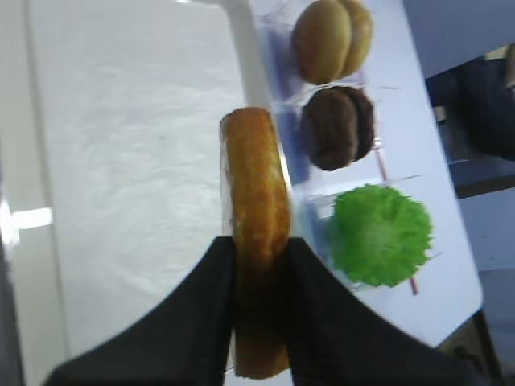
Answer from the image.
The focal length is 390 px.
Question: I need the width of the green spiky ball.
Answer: That'd be about 4.2 inches.

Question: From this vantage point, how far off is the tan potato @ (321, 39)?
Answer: Roughly 17.2 inches from the viewpoint.

